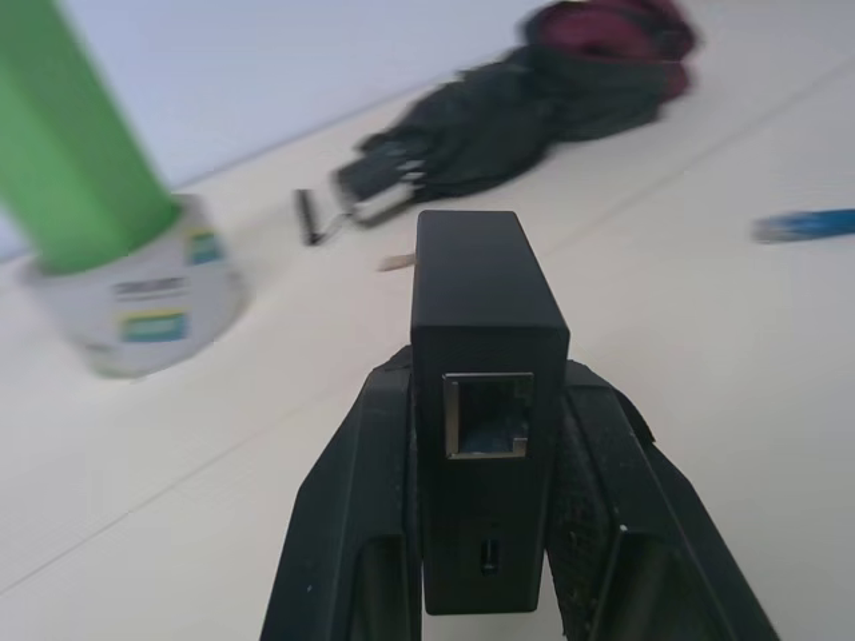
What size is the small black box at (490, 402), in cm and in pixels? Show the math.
Real size ≈ 7.0 cm
Edge pixels: (490, 212), (490, 612)
Apparent size = 612 - 212 = 400 px
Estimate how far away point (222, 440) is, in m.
0.217
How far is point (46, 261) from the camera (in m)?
0.271
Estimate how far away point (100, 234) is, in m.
0.261
